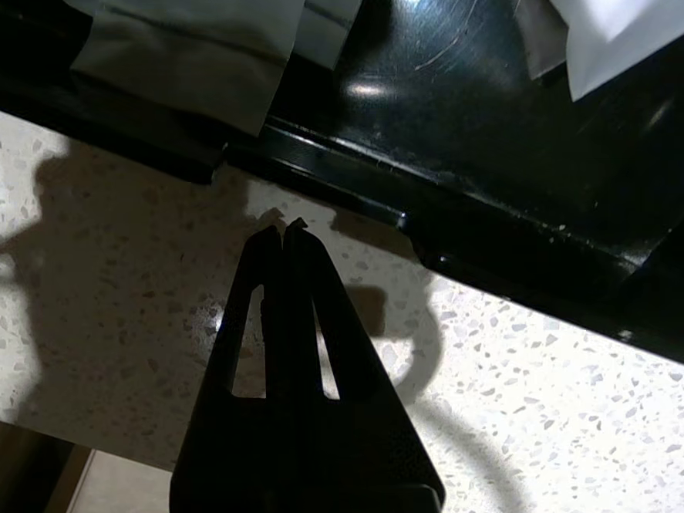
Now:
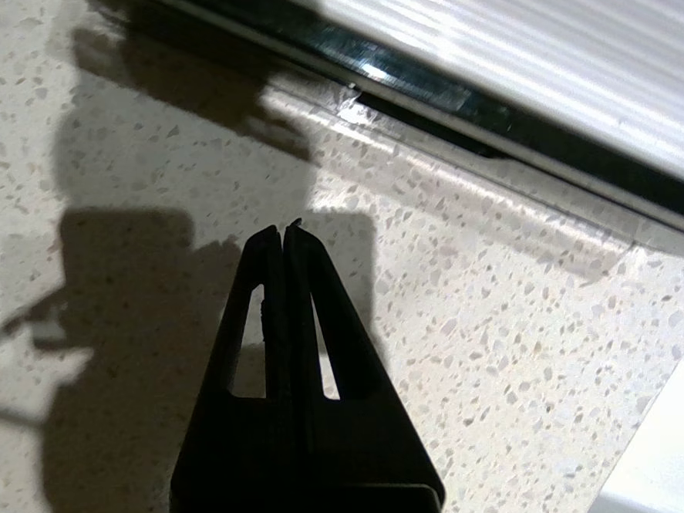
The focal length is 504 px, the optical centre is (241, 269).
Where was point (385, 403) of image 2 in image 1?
on the gripper
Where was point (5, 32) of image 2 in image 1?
out of view
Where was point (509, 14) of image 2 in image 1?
out of view
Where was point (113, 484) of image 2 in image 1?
[133, 188]
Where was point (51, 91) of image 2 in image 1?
out of view
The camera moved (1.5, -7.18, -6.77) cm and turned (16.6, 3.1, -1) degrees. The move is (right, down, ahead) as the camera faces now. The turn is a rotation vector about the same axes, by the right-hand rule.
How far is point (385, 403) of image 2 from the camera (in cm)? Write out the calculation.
Match in image 1: it moves with the camera, so can't triangulate
Depth ≈ 8.4 cm
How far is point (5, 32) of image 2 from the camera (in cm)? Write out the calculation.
Match in image 1: out of view, so can't triangulate
Depth ≈ 17.5 cm
